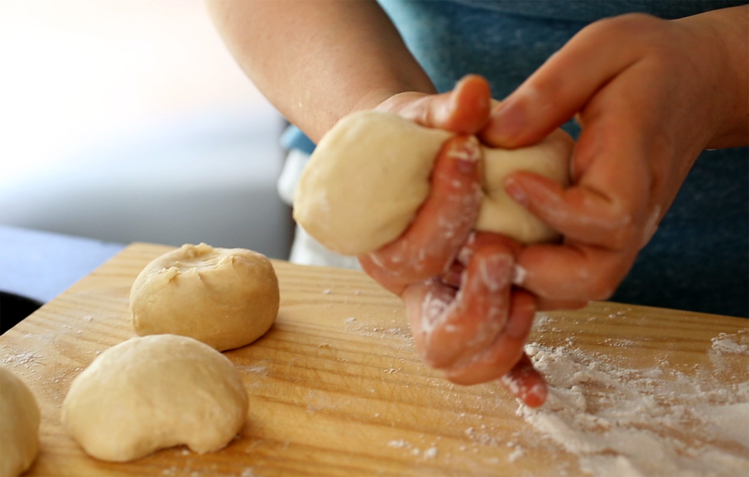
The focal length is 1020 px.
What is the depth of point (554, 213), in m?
0.56
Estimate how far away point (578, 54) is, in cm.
58.1
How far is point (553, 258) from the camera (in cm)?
57.5
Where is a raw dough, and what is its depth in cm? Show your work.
Location: (397, 183)
Edge pixels: (298, 187), (567, 176)
Size in the image = √((567 − 298)² + (187 − 176)²) = 269 px
Actual size ≈ 15.5 cm
Depth = focal length × actual size ÷ size in the image = 1020 × 15.5 ÷ 269 = 58.8 cm
